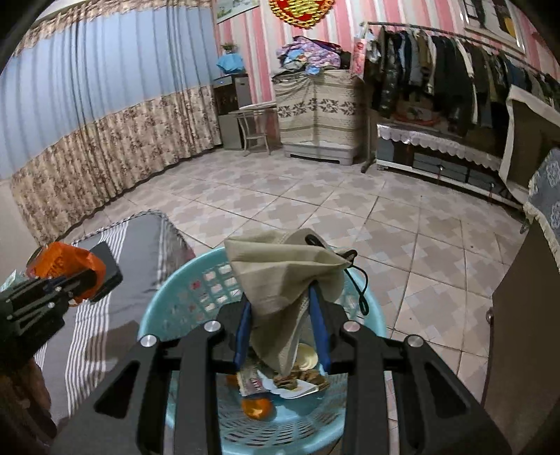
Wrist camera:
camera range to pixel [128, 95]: 160.3 cm
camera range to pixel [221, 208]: 142.3 cm
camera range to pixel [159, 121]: 206.4 cm
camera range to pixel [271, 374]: 28.8 cm
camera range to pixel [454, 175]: 129.7 cm
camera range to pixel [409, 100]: 143.7 cm
